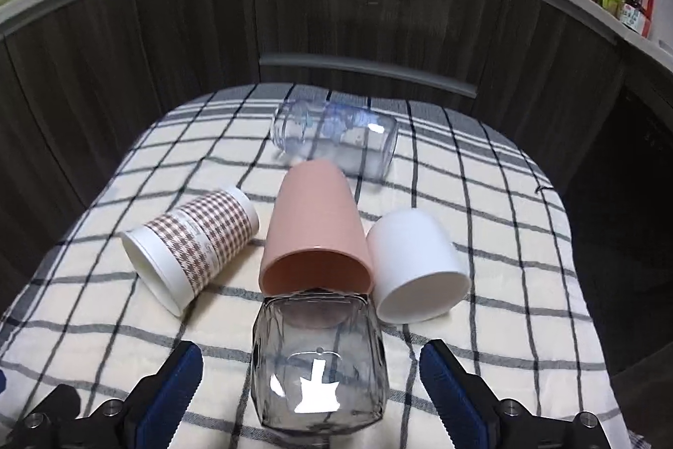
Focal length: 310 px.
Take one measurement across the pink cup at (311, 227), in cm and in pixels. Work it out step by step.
True size ≈ 6.1 cm
Opposite edges: (268, 228), (362, 226)
Size in the image = √((362 − 268)² + (228 − 226)²) = 94 px
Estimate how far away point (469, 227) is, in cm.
27.6
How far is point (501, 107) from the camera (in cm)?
63.1
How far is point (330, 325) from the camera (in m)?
0.124
